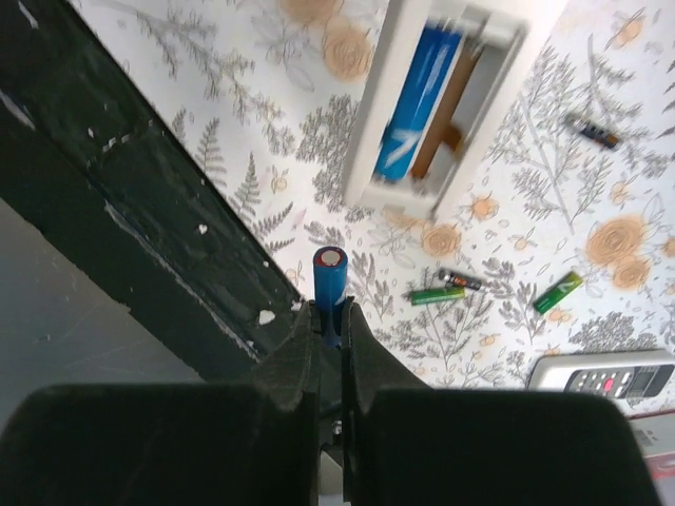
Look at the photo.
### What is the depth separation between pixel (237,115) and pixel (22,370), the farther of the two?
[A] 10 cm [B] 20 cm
[A]

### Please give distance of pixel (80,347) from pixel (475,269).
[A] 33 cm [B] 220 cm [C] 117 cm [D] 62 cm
[A]

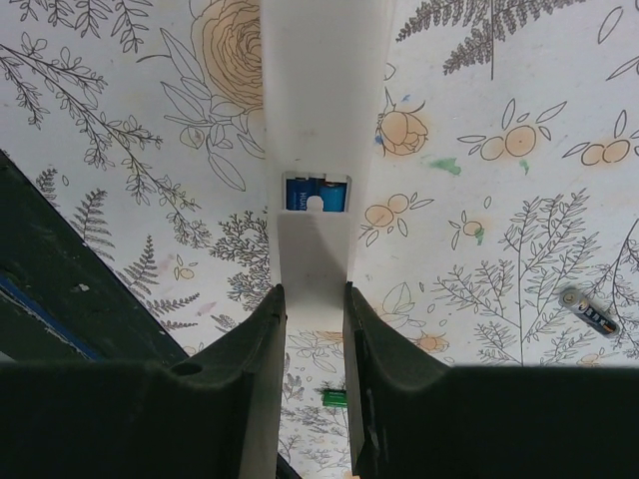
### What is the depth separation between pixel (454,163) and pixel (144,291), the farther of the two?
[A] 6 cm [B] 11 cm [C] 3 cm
[A]

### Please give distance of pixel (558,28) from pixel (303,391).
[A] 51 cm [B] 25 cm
[B]

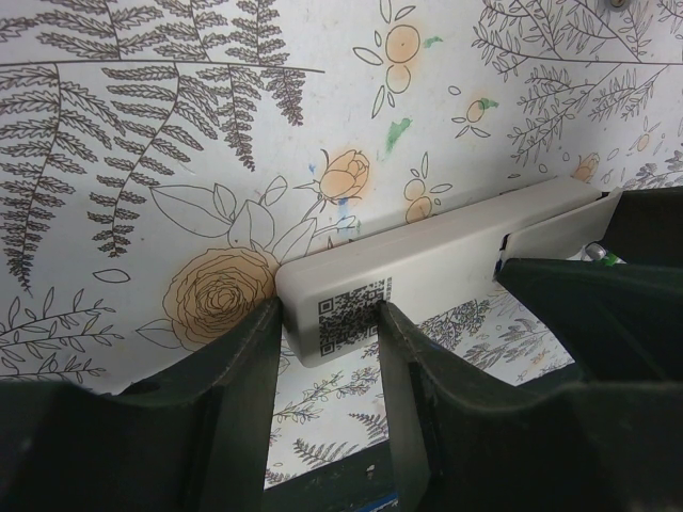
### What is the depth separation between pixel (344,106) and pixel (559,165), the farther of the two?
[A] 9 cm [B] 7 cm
[B]

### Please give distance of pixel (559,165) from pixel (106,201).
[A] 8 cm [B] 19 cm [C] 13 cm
[B]

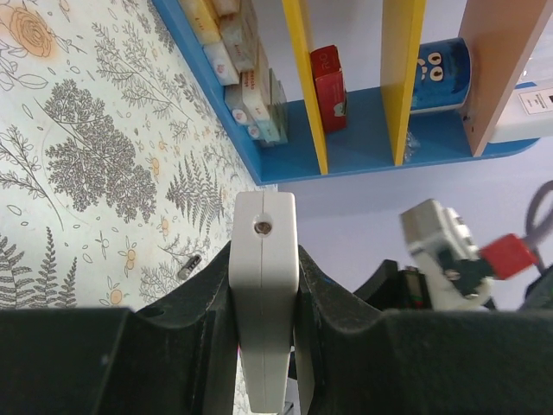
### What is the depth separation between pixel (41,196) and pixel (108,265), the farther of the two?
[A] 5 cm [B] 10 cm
[A]

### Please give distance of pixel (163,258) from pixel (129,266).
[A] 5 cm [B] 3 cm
[A]

